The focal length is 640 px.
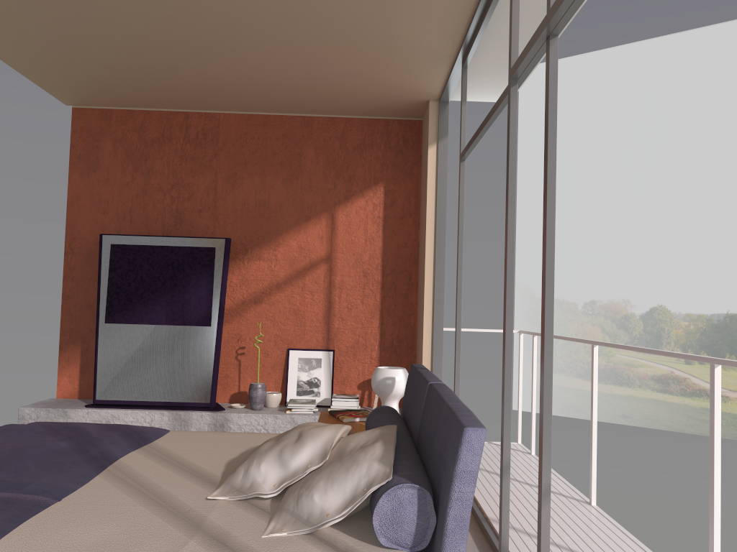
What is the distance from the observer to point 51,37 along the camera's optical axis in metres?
4.69

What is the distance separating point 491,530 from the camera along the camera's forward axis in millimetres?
3475

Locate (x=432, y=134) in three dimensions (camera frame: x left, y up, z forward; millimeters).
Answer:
(-580, 1287, 5808)

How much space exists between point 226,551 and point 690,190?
21.3m

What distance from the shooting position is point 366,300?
630 cm

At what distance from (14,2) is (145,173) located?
230cm

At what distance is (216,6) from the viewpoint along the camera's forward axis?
411 cm

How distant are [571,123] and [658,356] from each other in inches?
335

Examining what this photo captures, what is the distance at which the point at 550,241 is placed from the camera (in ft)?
8.35

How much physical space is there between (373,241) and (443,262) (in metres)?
0.90

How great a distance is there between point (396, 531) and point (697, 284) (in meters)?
20.6

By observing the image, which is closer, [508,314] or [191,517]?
[191,517]

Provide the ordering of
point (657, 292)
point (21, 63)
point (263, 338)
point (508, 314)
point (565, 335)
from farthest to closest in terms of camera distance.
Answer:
point (565, 335), point (657, 292), point (263, 338), point (21, 63), point (508, 314)

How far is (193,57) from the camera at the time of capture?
4979 millimetres

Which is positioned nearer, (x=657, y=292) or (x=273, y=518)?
(x=273, y=518)

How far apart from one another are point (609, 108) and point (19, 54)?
2035cm

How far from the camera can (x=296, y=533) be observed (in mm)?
1877

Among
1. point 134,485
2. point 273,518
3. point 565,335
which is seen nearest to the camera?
point 273,518

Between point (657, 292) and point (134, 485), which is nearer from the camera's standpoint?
point (134, 485)

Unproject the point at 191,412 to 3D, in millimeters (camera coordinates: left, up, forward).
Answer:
(1572, -1208, 5655)

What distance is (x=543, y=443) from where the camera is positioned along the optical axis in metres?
2.51

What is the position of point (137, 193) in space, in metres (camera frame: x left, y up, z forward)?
(2.29, 0.81, 6.31)

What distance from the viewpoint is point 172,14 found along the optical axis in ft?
13.9
